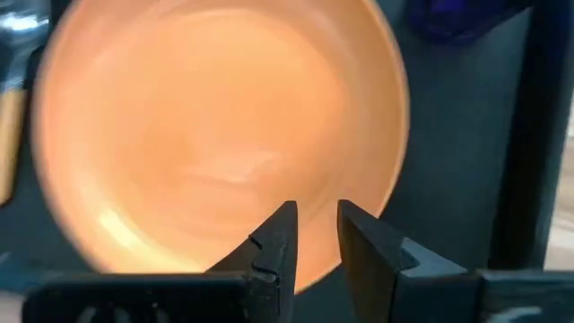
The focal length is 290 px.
The yellow-orange handle at (x=13, y=97) — how far ahead of the fingertips along the approach axis? About 14.3 cm.
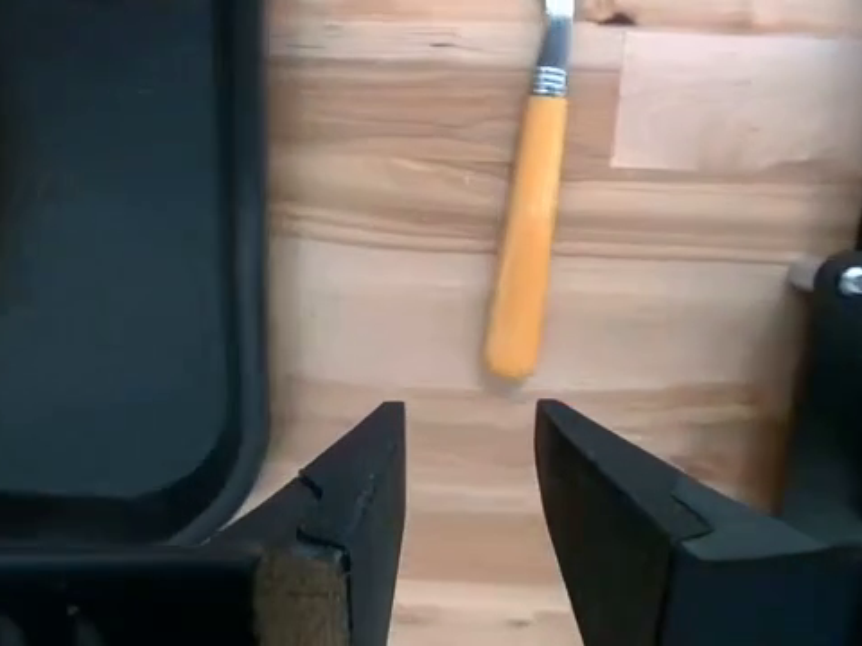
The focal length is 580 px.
The yellow-handled spoon at (x=532, y=203) — how far ahead of the fingertips along the approach axis? About 10.7 cm.
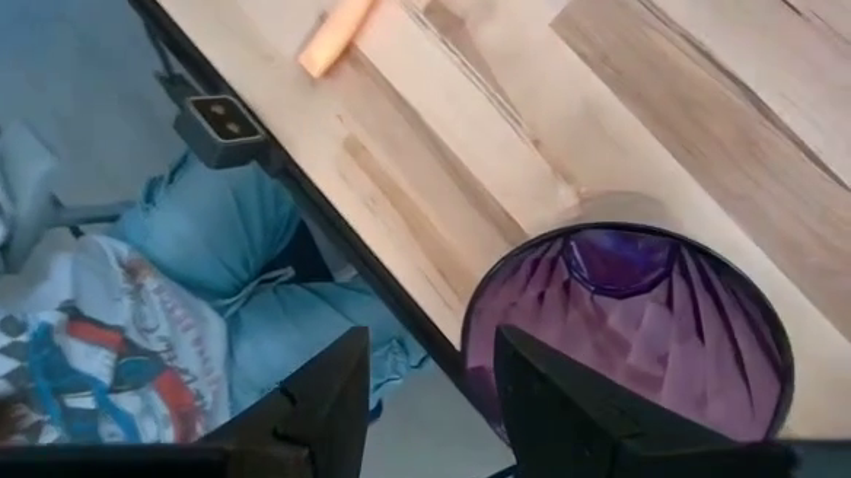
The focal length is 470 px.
The yellow-orange handle at (x=341, y=26) — how far ahead of the fingertips along the approach axis? About 24.4 cm.
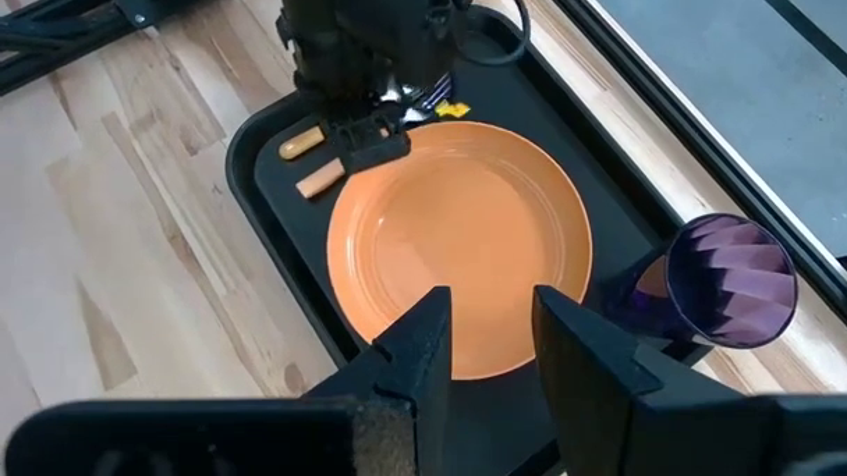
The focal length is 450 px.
The tray at (x=518, y=98) — how far ahead of the fingertips along the approach axis? About 43.3 cm.
